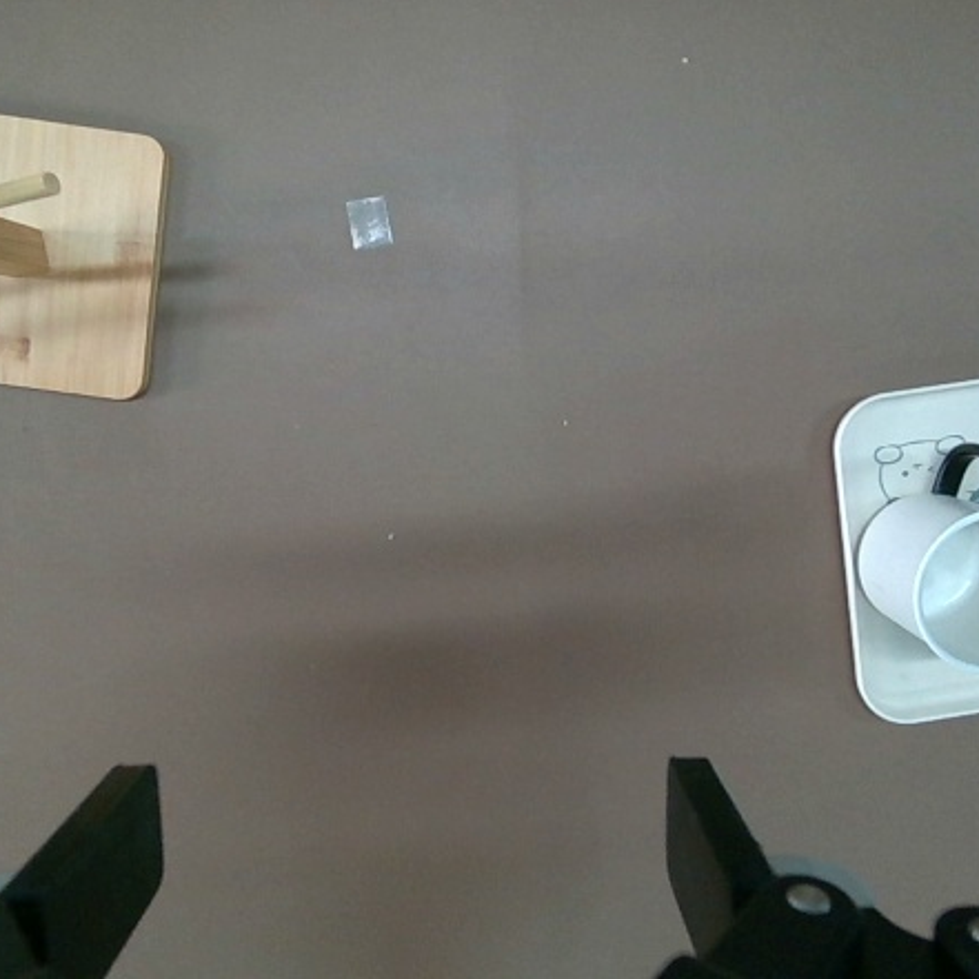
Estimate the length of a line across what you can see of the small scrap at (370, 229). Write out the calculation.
Actual size: about 3.2 cm
Endpoints: (364, 198), (374, 250)
Size in the image = sqrt((374 - 364)^2 + (250 - 198)^2) = 53 px
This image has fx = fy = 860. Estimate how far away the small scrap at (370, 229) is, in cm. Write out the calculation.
Depth = focal length * actual size / size in the image = 860 * 3.2 / 53 = 51.9 cm
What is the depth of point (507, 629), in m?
0.556
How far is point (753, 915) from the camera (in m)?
0.103
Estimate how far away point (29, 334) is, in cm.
52.2
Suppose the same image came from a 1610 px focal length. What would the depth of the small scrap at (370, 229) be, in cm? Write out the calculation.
Depth = focal length * actual size / size in the image = 1610 * 3.2 / 53 = 97.2 cm
